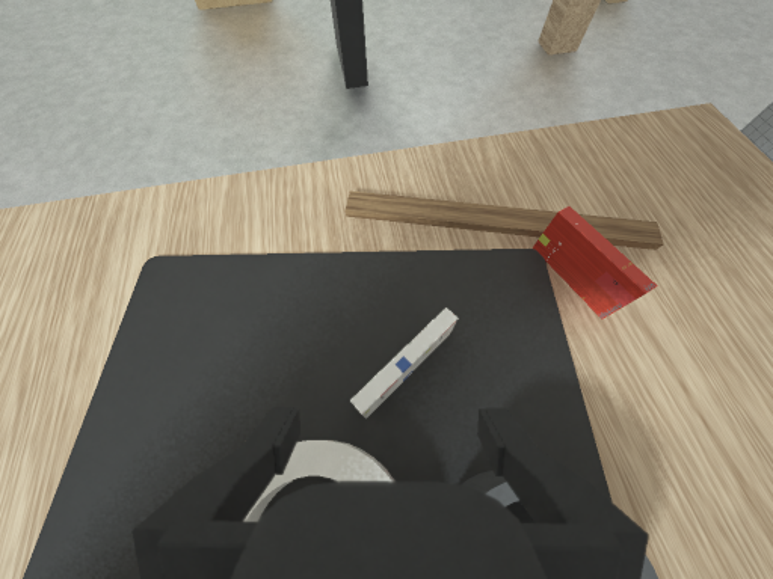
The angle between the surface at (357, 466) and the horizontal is 0°.
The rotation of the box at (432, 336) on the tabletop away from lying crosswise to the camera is 44°.
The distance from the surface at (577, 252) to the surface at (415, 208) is 13.1 cm.
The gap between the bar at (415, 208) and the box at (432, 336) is 9.3 cm.
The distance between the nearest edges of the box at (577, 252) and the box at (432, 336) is 10.6 cm.
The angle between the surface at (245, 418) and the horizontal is 0°.
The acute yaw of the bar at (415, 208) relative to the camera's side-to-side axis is 8°.
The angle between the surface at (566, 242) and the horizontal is 90°.
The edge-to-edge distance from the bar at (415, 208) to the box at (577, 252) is 0.5 cm.
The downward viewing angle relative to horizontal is 64°.
